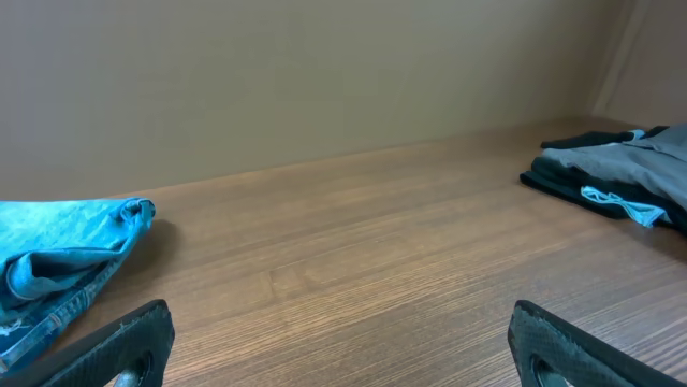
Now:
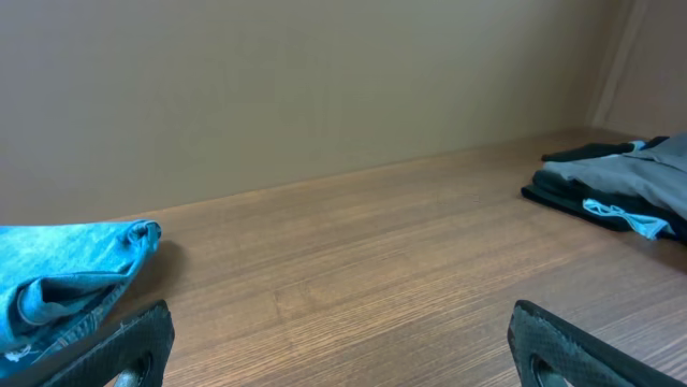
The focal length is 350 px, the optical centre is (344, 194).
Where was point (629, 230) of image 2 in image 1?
[626, 218]
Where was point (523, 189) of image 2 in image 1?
[521, 175]
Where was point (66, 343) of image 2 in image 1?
[57, 319]
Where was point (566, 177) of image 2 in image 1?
[565, 164]
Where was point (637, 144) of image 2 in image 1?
[636, 133]
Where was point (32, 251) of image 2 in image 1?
[23, 226]
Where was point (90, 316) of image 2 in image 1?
[83, 293]
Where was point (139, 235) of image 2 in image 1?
[132, 213]
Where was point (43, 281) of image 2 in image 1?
[33, 255]
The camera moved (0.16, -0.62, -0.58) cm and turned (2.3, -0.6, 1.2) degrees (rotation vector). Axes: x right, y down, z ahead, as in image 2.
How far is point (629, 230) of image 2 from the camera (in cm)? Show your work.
Same point in image 1: (626, 218)
Lens distortion: small
With the camera's turn undone = (626, 218) rotated by (-2.3, 0.6, -1.2) degrees = (634, 226)
Parallax in x = 634 − 629 = 5 px, too small to triangulate
Depth by eye ≈ 47.4 cm
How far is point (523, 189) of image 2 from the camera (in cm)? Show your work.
Same point in image 1: (521, 175)
Lens distortion: small
With the camera's turn undone = (521, 175) rotated by (-2.3, 0.6, -1.2) degrees = (525, 185)
Parallax in y = 185 − 189 = -4 px, too small to triangulate
Depth by eye ≈ 57.2 cm
